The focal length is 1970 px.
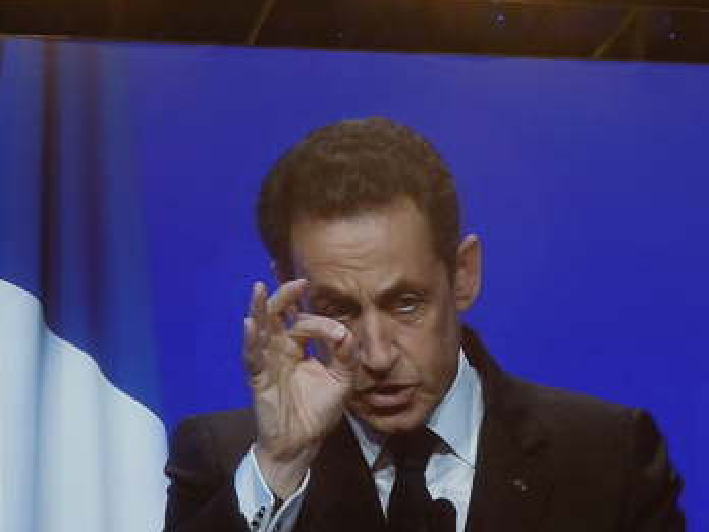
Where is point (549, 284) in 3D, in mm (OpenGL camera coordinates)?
(853, -80, -8644)

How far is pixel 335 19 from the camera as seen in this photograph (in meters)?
10.8

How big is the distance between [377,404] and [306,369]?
33 centimetres

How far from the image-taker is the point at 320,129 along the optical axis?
343 inches

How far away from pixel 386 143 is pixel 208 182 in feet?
2.62

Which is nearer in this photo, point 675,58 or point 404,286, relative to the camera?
point 404,286

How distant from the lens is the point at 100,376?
8.22m

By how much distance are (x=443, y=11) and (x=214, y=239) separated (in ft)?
9.23

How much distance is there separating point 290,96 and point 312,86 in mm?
112

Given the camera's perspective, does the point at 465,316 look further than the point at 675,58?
No

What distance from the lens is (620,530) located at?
8.28m

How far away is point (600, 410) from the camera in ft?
27.7

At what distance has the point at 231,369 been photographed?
27.2 ft

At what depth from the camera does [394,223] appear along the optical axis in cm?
856

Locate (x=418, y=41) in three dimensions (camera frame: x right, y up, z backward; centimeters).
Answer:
(35, 123, -1082)

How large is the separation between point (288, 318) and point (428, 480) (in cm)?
90

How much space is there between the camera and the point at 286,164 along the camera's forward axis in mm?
8644

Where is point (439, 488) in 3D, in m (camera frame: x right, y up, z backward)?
(0.35, -0.93, -8.23)

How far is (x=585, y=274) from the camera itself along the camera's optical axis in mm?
8711

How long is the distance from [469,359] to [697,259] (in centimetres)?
120
